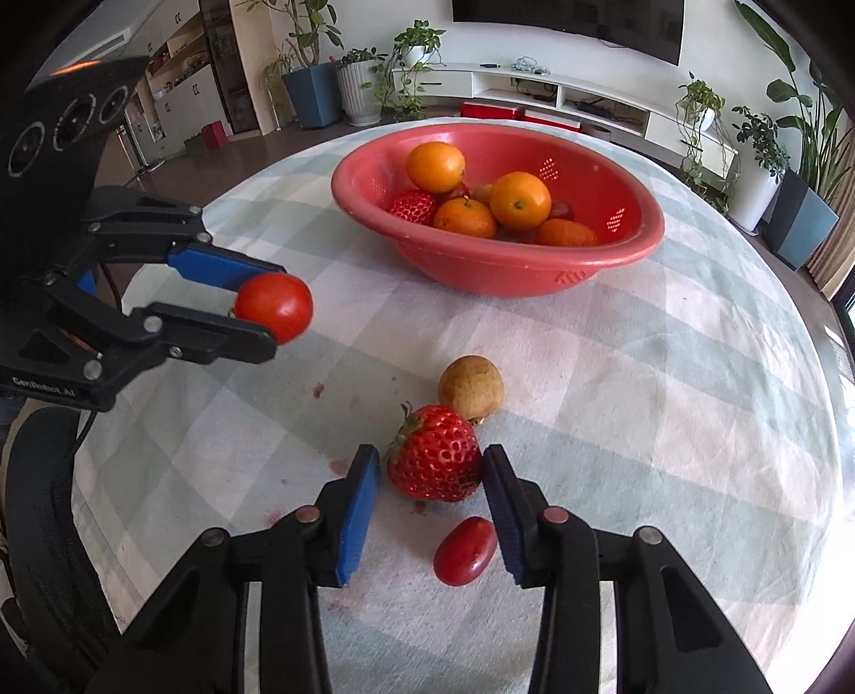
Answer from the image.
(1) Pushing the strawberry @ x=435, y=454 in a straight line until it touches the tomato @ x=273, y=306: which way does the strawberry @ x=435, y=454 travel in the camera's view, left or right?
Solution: left
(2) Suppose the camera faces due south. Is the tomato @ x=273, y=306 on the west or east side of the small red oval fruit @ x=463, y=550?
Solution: east
